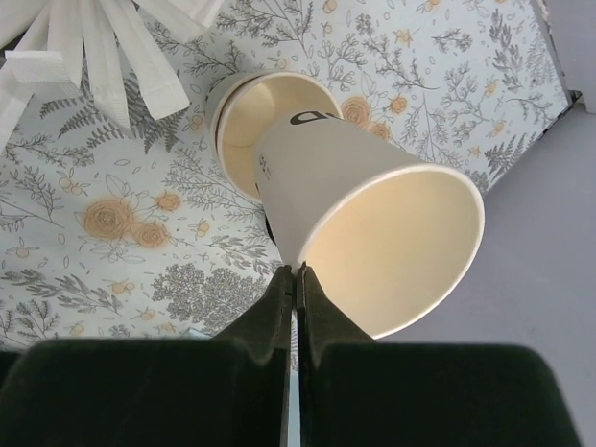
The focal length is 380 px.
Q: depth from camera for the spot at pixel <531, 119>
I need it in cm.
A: 50.1 cm.
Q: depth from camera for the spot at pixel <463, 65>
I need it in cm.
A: 42.3 cm.
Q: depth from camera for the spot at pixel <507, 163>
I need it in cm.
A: 52.1 cm.
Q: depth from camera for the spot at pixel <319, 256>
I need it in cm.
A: 18.9 cm.
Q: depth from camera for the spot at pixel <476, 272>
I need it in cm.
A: 52.4 cm.
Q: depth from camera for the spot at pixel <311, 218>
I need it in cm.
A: 13.1 cm.
